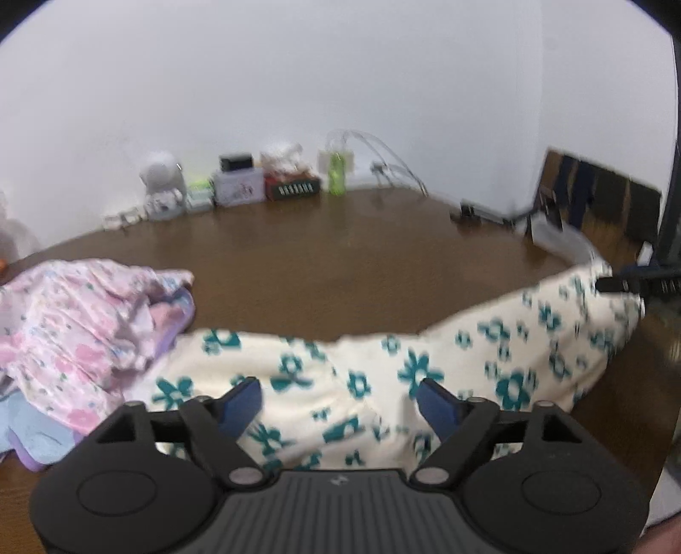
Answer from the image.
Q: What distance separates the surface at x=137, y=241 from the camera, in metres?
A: 0.462 metres
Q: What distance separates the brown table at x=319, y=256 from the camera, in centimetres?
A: 39.8 centimetres
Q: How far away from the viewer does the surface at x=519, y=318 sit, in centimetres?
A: 24.1 centimetres
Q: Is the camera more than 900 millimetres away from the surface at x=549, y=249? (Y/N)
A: N
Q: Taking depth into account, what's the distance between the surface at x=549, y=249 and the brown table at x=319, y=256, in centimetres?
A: 39.6 centimetres
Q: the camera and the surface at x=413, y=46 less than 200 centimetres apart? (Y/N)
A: Y
